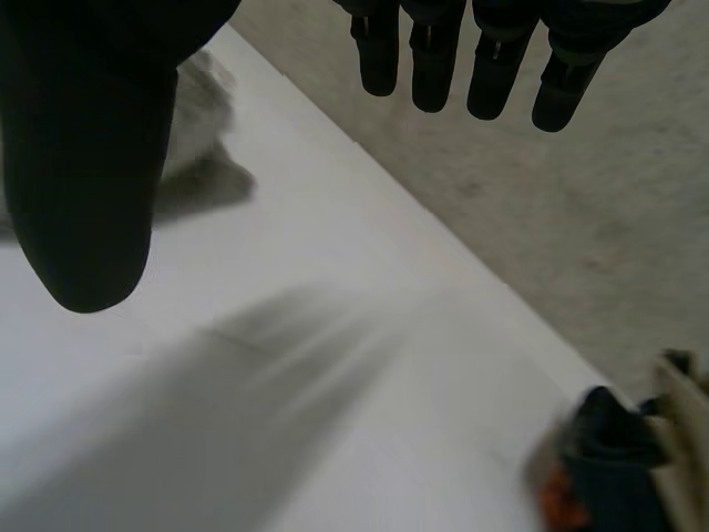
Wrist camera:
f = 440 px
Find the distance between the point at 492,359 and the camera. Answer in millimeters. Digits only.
437
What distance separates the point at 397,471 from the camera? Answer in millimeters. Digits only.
253
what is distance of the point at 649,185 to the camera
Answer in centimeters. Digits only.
56.6
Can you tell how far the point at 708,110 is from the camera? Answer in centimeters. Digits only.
52.5
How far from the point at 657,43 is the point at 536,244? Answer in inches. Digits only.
11.3
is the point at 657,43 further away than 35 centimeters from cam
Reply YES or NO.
YES.
